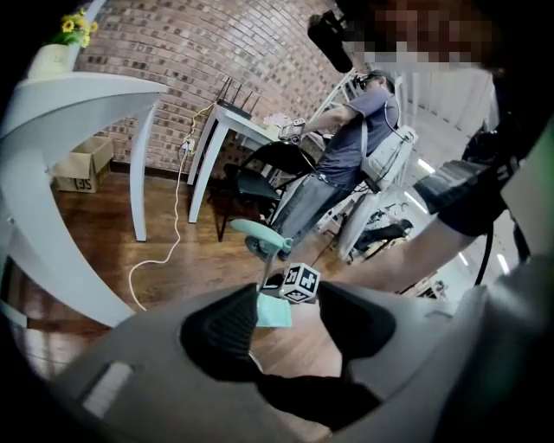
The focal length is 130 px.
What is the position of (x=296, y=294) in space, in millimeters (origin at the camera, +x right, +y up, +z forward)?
(41, -175, 282)

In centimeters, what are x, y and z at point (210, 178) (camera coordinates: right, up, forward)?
(-67.3, 41.4, 116.7)

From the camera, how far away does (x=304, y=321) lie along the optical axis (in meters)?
0.726

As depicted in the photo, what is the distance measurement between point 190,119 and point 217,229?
870 millimetres

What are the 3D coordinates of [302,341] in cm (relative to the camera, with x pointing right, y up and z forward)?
(13.9, -72.5, 61.0)

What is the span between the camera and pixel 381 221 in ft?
4.780

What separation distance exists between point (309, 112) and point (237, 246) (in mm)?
1443

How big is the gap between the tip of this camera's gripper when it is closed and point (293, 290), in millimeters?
193

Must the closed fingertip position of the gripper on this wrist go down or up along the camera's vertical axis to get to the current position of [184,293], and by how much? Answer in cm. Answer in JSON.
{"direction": "down", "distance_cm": 30.3}

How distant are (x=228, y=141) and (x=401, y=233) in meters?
2.015

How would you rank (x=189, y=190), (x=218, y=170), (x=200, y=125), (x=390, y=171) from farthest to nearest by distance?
(x=218, y=170) > (x=189, y=190) > (x=200, y=125) > (x=390, y=171)

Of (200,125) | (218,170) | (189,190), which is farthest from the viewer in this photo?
(218,170)

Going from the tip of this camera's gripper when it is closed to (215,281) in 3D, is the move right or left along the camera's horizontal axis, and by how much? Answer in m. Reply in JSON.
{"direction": "left", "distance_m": 0.360}

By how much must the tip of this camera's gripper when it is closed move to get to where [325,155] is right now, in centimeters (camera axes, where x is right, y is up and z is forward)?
(22.5, 38.7, 49.4)

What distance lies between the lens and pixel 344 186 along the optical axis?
613 mm

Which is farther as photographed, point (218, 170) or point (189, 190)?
point (218, 170)

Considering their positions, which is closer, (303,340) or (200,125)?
(303,340)

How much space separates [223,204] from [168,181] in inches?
21.70

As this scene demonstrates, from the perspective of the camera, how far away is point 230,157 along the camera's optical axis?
1.116 m

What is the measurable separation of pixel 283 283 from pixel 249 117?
3.271 ft

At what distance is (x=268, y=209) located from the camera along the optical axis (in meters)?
1.394

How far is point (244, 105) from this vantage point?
819 millimetres

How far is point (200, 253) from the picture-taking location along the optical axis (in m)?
0.707

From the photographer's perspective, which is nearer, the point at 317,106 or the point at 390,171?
the point at 390,171

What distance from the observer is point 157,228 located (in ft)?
2.049

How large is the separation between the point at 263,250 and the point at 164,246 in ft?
2.059

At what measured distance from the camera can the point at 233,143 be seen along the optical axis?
103.1 cm
